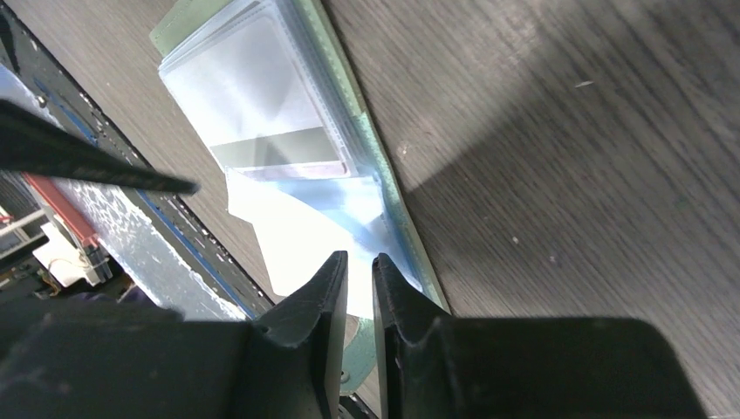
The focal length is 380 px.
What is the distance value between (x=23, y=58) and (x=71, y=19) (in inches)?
6.59

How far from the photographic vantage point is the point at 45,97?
13.89 inches

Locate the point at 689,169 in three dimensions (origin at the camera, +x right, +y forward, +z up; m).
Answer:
(0.068, 0.079, 0.009)

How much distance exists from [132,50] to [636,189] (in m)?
0.235

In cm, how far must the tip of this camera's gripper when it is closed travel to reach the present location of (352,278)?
2.3

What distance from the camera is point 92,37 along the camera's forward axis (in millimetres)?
222

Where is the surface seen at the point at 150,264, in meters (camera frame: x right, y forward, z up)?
(-0.301, 0.525, -0.071)

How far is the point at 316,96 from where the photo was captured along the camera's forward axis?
12.2 cm

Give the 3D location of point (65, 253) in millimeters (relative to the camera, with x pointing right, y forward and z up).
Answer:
(-710, 882, -93)

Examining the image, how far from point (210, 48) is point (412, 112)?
0.287ft

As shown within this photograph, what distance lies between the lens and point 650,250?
94 millimetres

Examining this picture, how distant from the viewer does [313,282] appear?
10.8cm

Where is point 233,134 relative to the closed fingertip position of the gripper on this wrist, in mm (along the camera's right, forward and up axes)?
(-56, 18, 53)

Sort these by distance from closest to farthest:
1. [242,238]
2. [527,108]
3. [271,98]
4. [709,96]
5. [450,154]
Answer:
1. [709,96]
2. [527,108]
3. [450,154]
4. [271,98]
5. [242,238]

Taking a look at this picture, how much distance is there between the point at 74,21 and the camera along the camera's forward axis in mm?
225

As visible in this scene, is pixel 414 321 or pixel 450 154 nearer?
pixel 414 321

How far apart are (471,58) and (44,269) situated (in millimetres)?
1141

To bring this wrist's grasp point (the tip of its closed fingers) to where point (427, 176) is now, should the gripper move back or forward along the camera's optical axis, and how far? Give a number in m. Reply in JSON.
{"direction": "back", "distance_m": 0.025}

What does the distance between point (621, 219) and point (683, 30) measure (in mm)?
44

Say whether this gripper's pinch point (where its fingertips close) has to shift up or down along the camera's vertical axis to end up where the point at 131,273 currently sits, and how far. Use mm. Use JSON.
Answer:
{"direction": "down", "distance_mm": 95}

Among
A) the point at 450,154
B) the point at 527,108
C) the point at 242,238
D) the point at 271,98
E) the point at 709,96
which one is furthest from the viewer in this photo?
the point at 242,238

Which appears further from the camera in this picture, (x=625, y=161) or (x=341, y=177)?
(x=341, y=177)

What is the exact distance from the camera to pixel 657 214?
8.8 centimetres

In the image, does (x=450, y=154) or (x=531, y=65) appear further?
(x=450, y=154)

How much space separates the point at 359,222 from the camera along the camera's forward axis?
14.5 cm

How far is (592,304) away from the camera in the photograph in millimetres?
114
